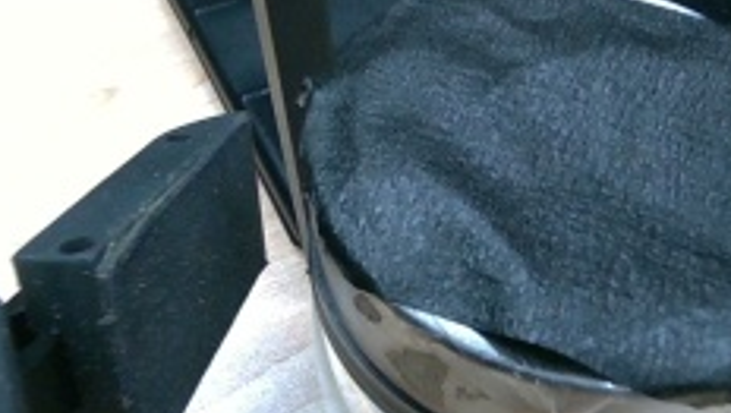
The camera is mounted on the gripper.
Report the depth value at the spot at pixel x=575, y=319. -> 47 millimetres, roughly.
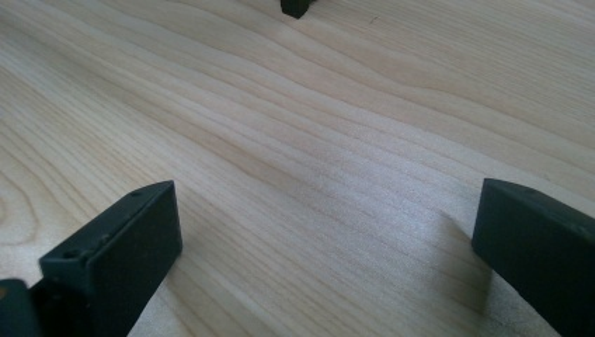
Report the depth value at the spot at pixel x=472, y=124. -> 116 millimetres, roughly.
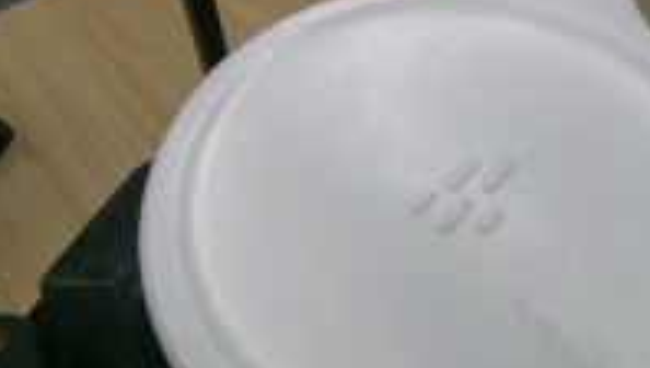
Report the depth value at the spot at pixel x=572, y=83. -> 64 millimetres, roughly.
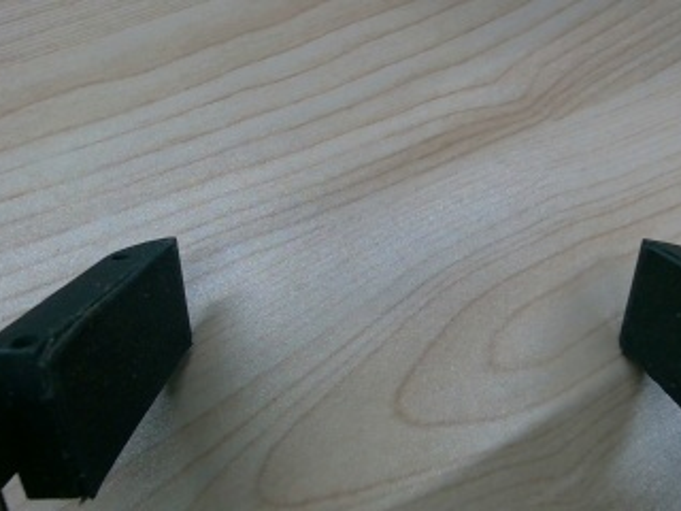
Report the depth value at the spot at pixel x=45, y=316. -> 59 millimetres, roughly.
